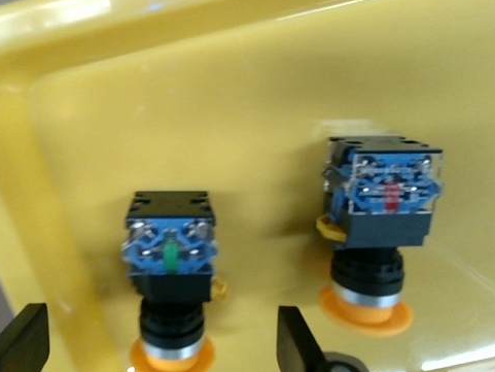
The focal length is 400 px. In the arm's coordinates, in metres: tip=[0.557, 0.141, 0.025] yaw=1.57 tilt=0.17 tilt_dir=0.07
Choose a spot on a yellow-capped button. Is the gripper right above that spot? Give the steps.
Yellow-capped button: at (171, 279)
Where the gripper would land: (167, 316)
Gap right in the picture ≈ 0.002 m
Gap up in the picture ≈ 0.019 m
Picture right, in the arm's axes = (cos(yaw), sin(yaw)) = (cos(1.57), sin(1.57)) = (0.001, 1.000)
Picture up, in the arm's axes = (-sin(yaw), cos(yaw)) = (-1.000, 0.001)
Move = gap right × picture right + gap up × picture up = 0.002 × (0.001, 1.000) + 0.019 × (-1.000, 0.001) = (-0.019, 0.002) m
Goal = tip + move = (0.557, 0.141) + (-0.019, 0.002) = (0.538, 0.143) m
Distance to move = √((-0.019)² + 0.002²) = 0.019 m
Lined up (within 0.02 m)? 0.019 < 0.02, so yes
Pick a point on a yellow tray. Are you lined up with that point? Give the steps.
Yellow tray: at (275, 56)
Where the gripper would land: (167, 316)
Gap right in the picture ≈ 0.045 m
Gap up in the picture ≈ 0.103 m
Picture right, in the arm's axes = (cos(yaw), sin(yaw)) = (cos(1.57), sin(1.57)) = (0.001, 1.000)
Picture up, in the arm's axes = (-sin(yaw), cos(yaw)) = (-1.000, 0.001)
Move = gap right × picture right + gap up × picture up = 0.045 × (0.001, 1.000) + 0.103 × (-1.000, 0.001) = (-0.103, 0.045) m
Goal = tip + move = (0.557, 0.141) + (-0.103, 0.045) = (0.454, 0.186) m
Distance to move = √((-0.103)² + 0.045²) = 0.112 m
Lined up (within 0.02 m)? 0.112 ≥ 0.02, so no
